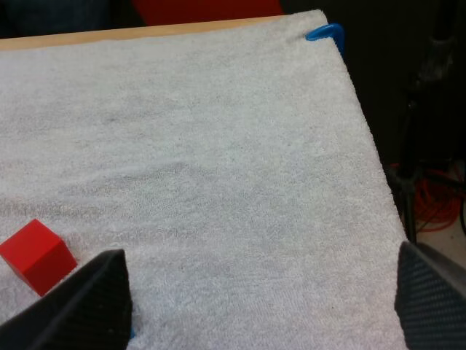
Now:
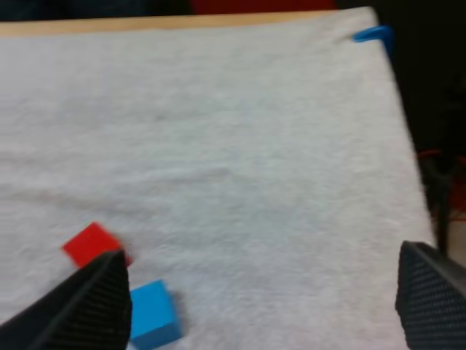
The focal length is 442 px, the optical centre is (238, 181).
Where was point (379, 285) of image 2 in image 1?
[347, 262]
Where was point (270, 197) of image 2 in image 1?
[228, 186]
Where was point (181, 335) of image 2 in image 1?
[134, 334]
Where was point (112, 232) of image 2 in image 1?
[57, 233]
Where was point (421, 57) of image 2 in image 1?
[377, 68]
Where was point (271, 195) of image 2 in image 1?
[229, 184]
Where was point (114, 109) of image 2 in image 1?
[62, 115]
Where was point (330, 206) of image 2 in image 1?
[290, 190]
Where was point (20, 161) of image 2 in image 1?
out of view
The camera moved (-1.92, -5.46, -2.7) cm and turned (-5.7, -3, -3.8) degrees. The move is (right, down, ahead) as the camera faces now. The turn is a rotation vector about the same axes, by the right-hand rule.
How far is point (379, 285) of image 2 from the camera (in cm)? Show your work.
Same point in image 1: (347, 262)
Lens distortion: small
With the camera's turn undone = (347, 262) rotated by (5.7, 3, 3.8) degrees = (366, 226)
Disparity in y = 226 - 285 = -59 px
Pixels from centre = 226 - 181 = 45 px
Depth = (focal length × move down - pixels from centre × move ahead) / disparity = (442 × (-5.46) - 45 × (-2.7)) / (-59) = (-2413.32 - (-121.5)) / (-59) = -2291.82 / (-59) = 38.8 cm
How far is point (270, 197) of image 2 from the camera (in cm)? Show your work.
Same point in image 1: (228, 186)
Lens distortion: small
With the camera's turn undone = (228, 186) rotated by (5.7, 3, 3.8) degrees = (252, 142)
Disparity in y = 142 - 197 = -55 px
Pixels from centre = 142 - 181 = -39 px
Depth = (focal length × move down - pixels from centre × move ahead) / disparity = (442 × (-5.46) - (-39) × (-2.7)) / (-55) = (-2413.32 - 105.3) / (-55) = -2518.62 / (-55) = 45.8 cm
